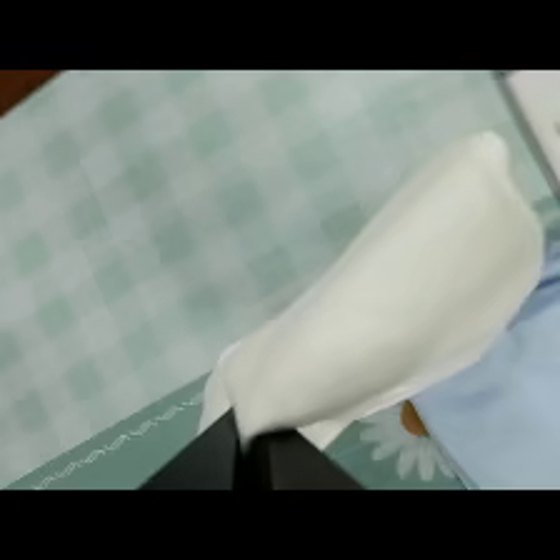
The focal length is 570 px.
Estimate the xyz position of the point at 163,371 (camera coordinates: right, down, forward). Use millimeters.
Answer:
(-86, 65, 623)

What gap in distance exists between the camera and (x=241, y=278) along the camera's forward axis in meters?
0.599

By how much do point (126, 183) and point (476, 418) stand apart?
0.432 m

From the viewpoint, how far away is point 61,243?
656mm

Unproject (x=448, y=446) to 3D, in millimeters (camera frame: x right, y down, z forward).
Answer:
(192, 126, 536)

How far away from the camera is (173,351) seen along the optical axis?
62.0cm

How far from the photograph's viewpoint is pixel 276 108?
584 mm

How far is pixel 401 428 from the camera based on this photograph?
1.826ft

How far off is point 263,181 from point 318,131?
0.073 meters

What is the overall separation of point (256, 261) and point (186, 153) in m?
0.139

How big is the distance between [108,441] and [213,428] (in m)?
0.499

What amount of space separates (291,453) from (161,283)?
48.6 centimetres

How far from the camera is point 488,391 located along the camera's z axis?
527 mm

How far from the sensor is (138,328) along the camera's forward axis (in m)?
0.631

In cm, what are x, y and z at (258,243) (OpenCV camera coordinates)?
(1.6, -7.0, 59.2)

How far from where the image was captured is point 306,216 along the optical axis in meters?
0.578

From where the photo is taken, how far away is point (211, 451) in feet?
0.502

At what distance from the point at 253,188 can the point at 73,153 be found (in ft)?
0.714
